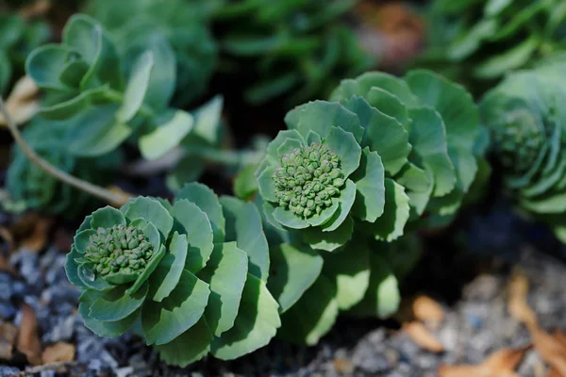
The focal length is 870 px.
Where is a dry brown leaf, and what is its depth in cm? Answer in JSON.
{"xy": [29, 336], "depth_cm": 30.6}
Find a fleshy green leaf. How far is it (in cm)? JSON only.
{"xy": [224, 286], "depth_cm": 27.4}
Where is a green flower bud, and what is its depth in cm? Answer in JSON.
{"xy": [307, 180], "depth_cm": 27.0}
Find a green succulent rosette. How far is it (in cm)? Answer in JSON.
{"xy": [372, 159], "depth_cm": 27.3}
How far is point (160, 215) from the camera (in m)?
0.27
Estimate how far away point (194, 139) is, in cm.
35.8
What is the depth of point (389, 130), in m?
0.28
